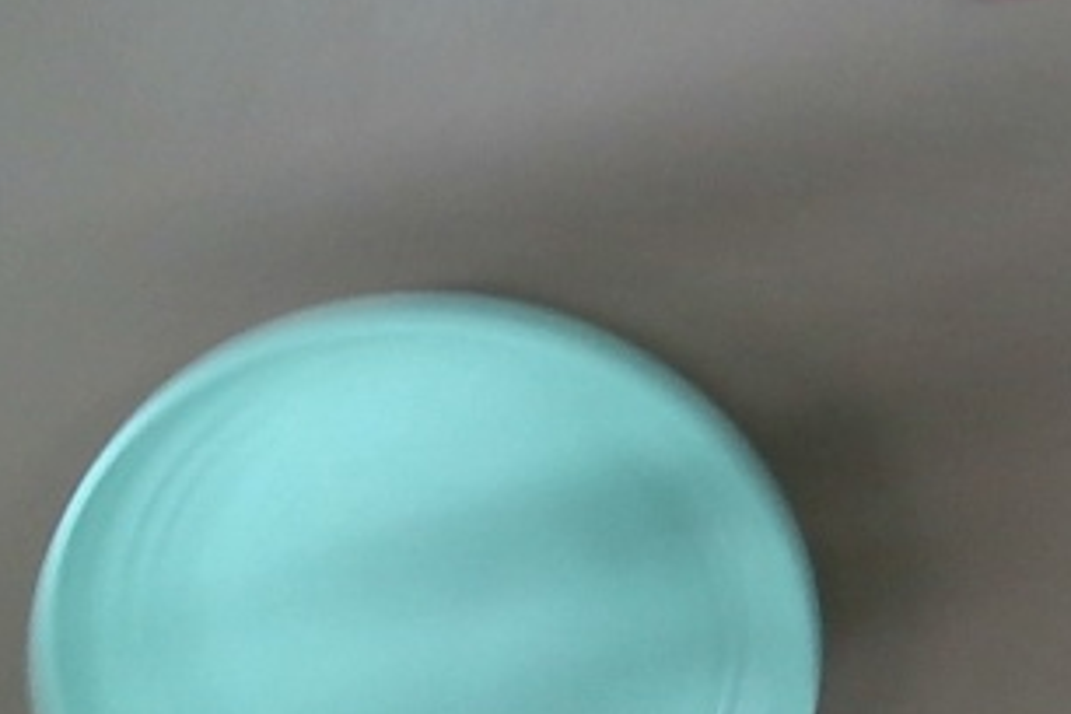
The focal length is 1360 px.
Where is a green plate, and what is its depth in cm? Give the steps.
Location: (425, 614)
Endpoints: (33, 652), (817, 652)
Span in the image = 817 - 33 = 784 px
Real span ≈ 19.6 cm
Distance = focal length * real span / span in the image = 1360 * 19.6 / 784 = 34.0 cm
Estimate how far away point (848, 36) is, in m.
0.332
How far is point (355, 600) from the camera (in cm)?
36.1
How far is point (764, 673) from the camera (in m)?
0.362
